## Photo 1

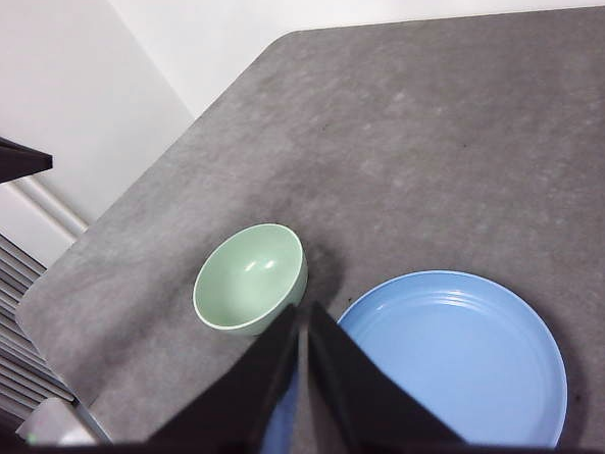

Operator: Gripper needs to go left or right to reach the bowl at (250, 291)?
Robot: left
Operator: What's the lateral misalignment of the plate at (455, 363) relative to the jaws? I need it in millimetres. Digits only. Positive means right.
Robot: 132
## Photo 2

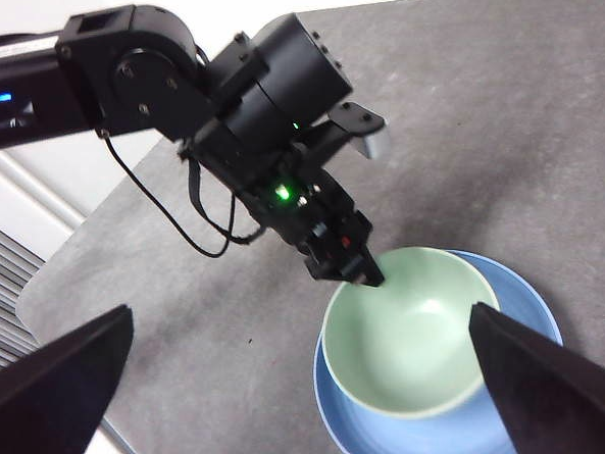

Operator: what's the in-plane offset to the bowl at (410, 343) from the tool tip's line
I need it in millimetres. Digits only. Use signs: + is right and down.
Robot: [92, 176]
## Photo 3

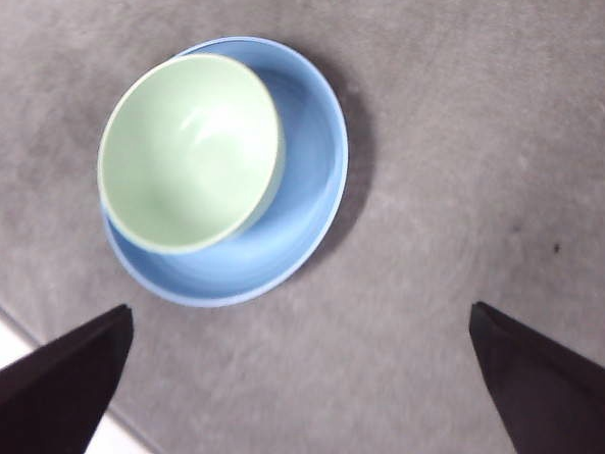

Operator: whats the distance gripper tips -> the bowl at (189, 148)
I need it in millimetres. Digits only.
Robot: 260
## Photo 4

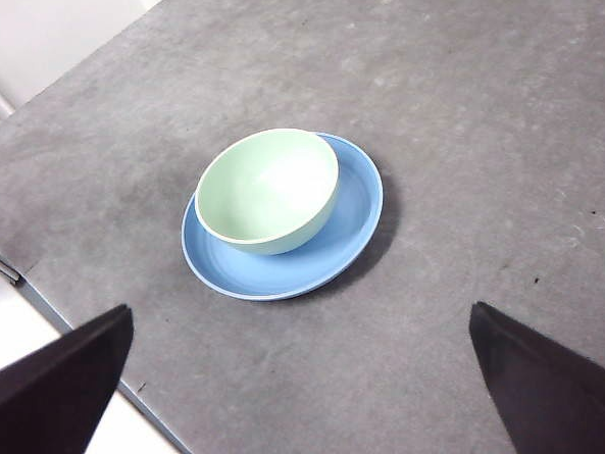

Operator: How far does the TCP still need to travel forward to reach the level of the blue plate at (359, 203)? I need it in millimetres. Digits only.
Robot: 306
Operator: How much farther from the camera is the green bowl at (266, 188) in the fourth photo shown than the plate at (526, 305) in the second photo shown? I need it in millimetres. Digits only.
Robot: 106
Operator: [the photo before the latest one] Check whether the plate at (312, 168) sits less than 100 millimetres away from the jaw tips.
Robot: No
